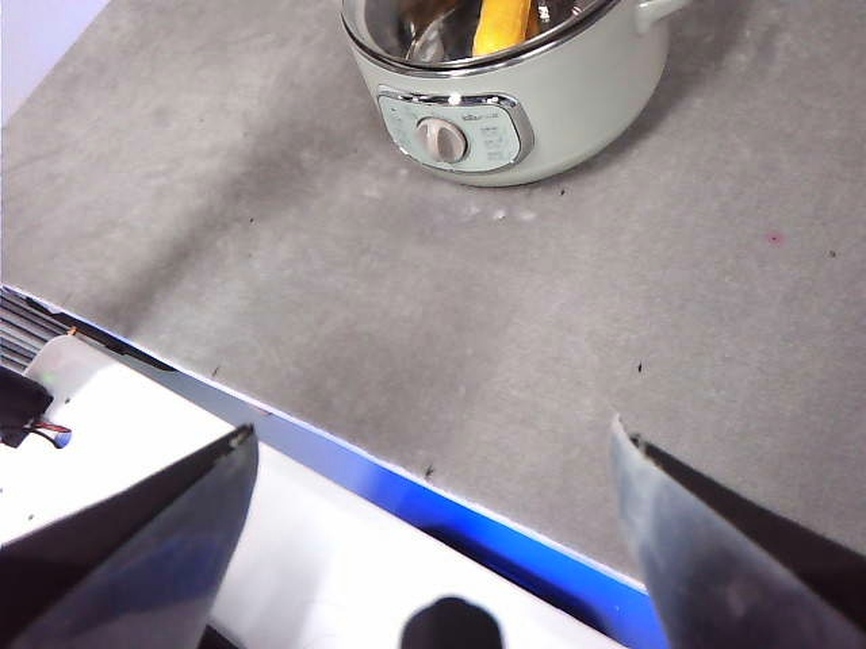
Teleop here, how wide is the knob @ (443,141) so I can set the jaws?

1.5 inches

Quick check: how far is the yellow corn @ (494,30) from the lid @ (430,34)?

3.2 inches

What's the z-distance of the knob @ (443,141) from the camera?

17.6 inches

